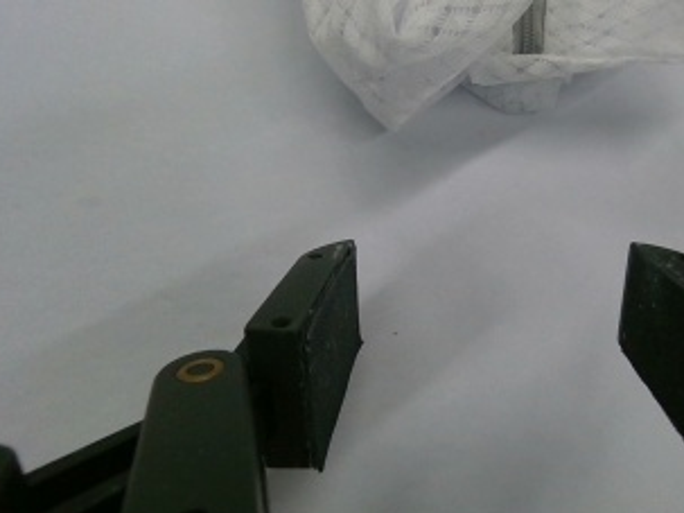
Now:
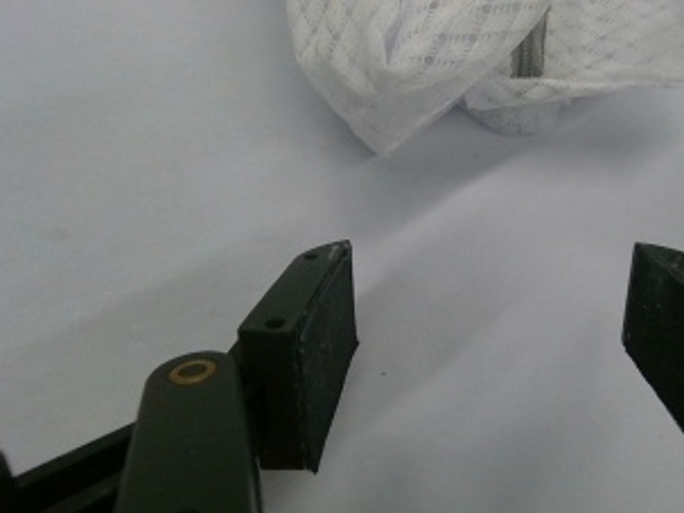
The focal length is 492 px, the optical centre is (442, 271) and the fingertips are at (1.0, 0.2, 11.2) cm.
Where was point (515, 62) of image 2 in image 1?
[517, 39]
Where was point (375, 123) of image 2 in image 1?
[385, 95]
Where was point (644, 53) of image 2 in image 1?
[641, 29]
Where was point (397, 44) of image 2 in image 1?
[405, 16]
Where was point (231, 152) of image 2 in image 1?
[248, 130]
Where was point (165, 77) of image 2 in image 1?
[186, 62]
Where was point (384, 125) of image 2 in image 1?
[394, 97]
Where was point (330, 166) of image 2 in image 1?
[341, 142]
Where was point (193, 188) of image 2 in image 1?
[211, 165]
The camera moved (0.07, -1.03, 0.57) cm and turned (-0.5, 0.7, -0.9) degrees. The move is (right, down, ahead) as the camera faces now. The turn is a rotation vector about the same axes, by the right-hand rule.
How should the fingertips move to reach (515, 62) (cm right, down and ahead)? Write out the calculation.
Match in image 1: (517, 39)
Lens distortion: small
Without the rotation = (517, 39) rotated by (0.5, -0.7, 0.9) degrees = (515, 35)
Shift in y = 35 - 62 = -27 px
Pixels from centre = 35 - 271 = -236 px
Depth = (focal length · move down - pixels from centre · move ahead) / shift = (492 · (-1.03) - (-236) · 0.57) / (-27) = (-506.76 - (-134.52)) / (-27) = -372.24 / (-27) = 13.8 cm
Right of the camera = (x - centre x) · depth / focal length = (515 - 442) · 13.8 / 492 = 2.0 cm
Down from the camera = (y - centre y) · depth / focal length = (62 - 271) · 13.8 / 492 = -5.9 cm
Offset = (right, down, depth) - fingertips = (2.0, -5.9, 13.8) - (1.0, 0.2, 11.2) = (1.0, -6.1, 2.6) cm
Would closing now pinch that exact spot? no
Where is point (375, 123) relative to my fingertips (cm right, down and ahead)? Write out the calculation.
Match in image 1: (385, 95)
Lens distortion: small
Without the rotation = (385, 95) rotated by (0.5, -0.7, 0.9) degrees = (382, 89)
Shift in y = 89 - 123 = -34 px
Pixels from centre = 89 - 271 = -182 px
Depth = (focal length · move down - pixels from centre · move ahead) / shift = (492 · (-1.03) - (-182) · 0.57) / (-34) = (-506.76 - (-103.74)) / (-34) = -403.02 / (-34) = 11.9 cm
Right of the camera = (x - centre x) · depth / focal length = (375 - 442) · 11.9 / 492 = -1.6 cm
Down from the camera = (y - centre y) · depth / focal length = (123 - 271) · 11.9 / 492 = -3.6 cm
Offset = (right, down, depth) - fingertips = (-1.6, -3.6, 11.9) - (1.0, 0.2, 11.2) = (-2.6, -3.8, 0.7) cm
Would closing now pinch that exact spot? no
